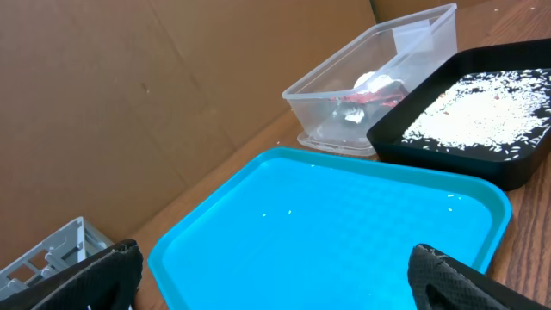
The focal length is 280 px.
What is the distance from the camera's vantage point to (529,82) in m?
0.389

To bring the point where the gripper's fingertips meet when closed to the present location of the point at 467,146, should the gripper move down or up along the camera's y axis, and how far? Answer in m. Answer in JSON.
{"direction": "up", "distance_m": 0.045}

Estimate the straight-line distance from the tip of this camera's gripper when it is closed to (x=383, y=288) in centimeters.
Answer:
20.0

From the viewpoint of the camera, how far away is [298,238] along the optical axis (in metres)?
0.349

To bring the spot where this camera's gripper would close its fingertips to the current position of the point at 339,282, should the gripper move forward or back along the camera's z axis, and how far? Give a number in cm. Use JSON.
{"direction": "forward", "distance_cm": 17.8}

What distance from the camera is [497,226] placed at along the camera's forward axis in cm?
23.9

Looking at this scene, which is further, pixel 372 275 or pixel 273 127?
pixel 273 127

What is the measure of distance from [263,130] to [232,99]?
0.369 ft

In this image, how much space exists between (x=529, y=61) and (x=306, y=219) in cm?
40.4

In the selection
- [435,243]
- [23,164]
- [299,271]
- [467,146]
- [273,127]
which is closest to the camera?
[435,243]

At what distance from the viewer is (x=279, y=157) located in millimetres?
548

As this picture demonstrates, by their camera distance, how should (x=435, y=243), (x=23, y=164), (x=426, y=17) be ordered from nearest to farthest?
(x=435, y=243)
(x=23, y=164)
(x=426, y=17)

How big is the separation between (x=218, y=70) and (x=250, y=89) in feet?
0.306

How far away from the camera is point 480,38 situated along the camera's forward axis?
1.885 feet

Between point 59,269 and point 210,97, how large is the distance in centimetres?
41.8

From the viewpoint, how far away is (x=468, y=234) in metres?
0.253

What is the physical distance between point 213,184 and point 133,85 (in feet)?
0.821

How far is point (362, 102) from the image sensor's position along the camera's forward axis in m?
0.391

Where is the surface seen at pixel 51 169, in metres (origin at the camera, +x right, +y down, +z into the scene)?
(-0.396, 0.024, 0.486)

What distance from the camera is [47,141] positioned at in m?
0.479

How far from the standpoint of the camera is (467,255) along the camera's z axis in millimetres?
239

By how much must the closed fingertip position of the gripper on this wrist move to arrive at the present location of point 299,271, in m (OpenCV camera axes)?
(0.026, 0.094, 0.211)

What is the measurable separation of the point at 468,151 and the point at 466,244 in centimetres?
13.6

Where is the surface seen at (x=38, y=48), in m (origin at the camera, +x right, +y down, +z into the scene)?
(-0.390, -0.175, 0.454)

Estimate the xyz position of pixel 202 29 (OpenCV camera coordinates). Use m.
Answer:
(-0.160, -0.274, 0.606)

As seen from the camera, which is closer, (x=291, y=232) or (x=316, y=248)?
(x=316, y=248)

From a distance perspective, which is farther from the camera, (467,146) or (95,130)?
(95,130)
